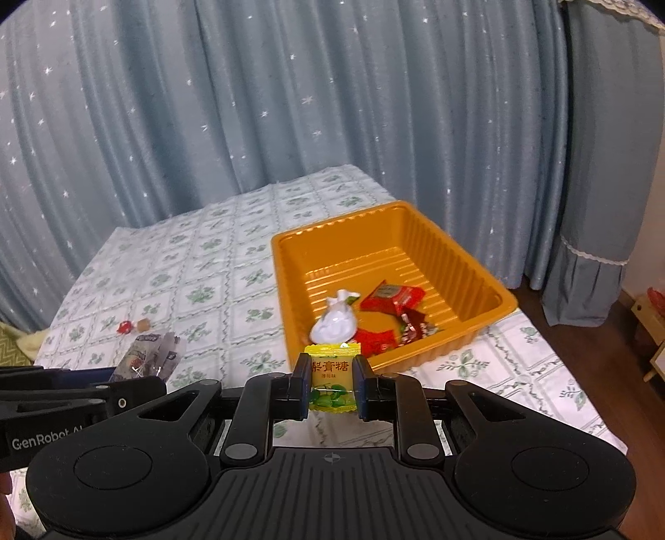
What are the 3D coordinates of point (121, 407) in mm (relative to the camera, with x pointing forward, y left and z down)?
(123, 106, 61)

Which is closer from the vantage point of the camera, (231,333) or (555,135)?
(231,333)

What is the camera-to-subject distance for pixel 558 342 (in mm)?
1079

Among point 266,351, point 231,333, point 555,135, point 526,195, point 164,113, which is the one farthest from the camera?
point 526,195

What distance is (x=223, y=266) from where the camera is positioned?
0.528 metres

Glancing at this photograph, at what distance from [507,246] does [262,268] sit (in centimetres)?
117.3

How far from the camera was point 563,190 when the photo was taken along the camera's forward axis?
0.982 metres

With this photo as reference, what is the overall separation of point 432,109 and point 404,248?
62.4cm

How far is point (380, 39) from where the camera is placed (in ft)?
2.309

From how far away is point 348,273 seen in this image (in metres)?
0.447

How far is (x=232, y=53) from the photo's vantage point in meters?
0.634

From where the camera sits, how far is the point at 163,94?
686 millimetres

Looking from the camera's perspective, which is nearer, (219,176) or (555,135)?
(219,176)

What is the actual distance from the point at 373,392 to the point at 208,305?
0.412 meters

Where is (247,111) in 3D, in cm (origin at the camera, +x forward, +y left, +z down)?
(75.6, 23.4, -49.7)

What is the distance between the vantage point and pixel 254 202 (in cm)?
75.1

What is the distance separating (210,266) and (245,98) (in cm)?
52.1
